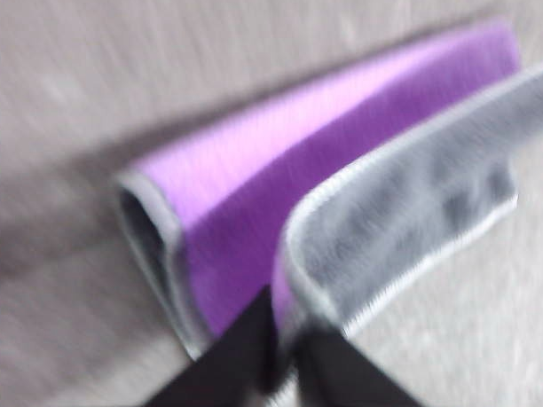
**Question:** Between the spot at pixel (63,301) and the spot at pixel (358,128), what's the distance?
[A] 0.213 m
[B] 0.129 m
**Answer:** [B]

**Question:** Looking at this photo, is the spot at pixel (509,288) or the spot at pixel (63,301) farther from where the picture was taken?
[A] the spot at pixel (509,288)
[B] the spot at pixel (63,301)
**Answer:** [A]

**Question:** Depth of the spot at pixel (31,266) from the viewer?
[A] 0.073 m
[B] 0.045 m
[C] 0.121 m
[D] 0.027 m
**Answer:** [C]

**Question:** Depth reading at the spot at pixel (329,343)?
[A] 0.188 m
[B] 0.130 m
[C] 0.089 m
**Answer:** [C]

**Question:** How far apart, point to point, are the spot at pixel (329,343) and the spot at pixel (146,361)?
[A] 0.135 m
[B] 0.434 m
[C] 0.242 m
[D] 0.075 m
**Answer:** [D]

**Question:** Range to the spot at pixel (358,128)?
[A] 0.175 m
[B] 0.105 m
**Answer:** [A]

